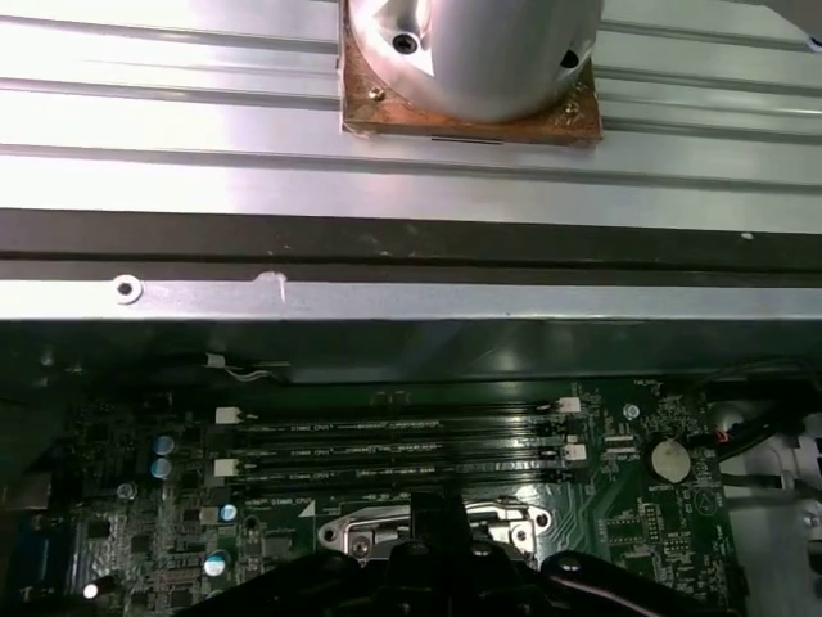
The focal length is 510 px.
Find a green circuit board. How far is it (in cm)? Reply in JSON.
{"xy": [296, 459], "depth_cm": 21.8}
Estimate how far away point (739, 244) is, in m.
0.10
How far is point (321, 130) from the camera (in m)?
0.29
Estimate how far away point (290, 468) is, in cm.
21.7
